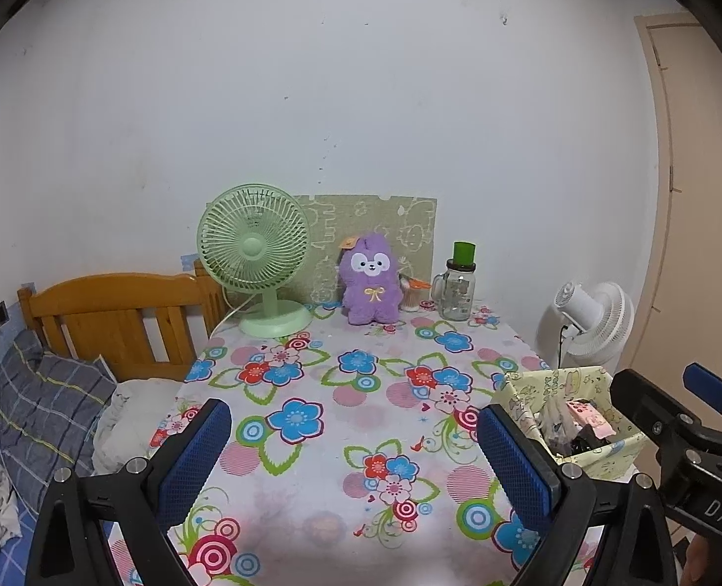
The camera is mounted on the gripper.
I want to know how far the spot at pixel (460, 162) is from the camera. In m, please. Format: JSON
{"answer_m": 0.728}
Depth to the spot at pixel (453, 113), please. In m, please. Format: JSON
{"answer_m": 0.676}
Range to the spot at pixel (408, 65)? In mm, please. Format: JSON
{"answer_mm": 618}
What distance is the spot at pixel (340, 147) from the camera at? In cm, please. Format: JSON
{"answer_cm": 68.7}
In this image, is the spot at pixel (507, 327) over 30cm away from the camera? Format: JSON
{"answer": true}
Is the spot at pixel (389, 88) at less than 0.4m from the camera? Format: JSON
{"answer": false}
